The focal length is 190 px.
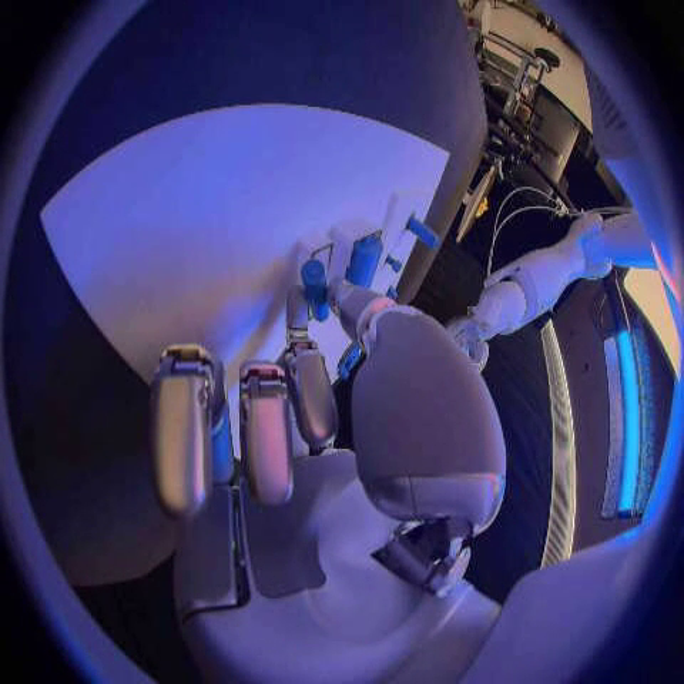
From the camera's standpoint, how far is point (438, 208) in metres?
0.33

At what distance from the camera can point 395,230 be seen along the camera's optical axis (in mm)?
206

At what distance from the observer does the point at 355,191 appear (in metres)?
0.13

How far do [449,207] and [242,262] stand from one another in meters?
0.53

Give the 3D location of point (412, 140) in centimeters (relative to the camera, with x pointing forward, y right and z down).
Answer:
(13.6, 7.2, -15.3)

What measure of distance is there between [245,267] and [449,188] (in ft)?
1.41

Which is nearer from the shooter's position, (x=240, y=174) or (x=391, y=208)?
(x=240, y=174)

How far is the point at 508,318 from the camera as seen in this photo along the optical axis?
0.30m

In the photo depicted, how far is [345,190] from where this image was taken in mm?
120

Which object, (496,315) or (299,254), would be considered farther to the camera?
(496,315)

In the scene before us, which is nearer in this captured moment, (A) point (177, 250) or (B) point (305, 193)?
(A) point (177, 250)

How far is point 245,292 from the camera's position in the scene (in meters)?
0.11

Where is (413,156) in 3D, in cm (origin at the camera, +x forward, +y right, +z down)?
(15.3, 8.0, -15.3)

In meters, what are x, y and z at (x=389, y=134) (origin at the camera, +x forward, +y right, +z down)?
(0.114, 0.042, -0.130)

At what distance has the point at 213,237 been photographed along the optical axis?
0.236 ft

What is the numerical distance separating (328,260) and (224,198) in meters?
0.08

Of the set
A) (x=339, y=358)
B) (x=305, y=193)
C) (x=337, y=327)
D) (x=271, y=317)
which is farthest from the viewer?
(x=339, y=358)

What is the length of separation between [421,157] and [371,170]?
95 millimetres

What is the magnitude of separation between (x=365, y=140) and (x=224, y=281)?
0.384 feet

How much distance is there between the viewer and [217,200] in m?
0.06

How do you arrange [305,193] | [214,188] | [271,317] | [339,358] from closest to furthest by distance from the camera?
1. [214,188]
2. [305,193]
3. [271,317]
4. [339,358]

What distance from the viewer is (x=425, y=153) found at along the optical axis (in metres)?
0.16

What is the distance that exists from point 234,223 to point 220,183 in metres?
0.02
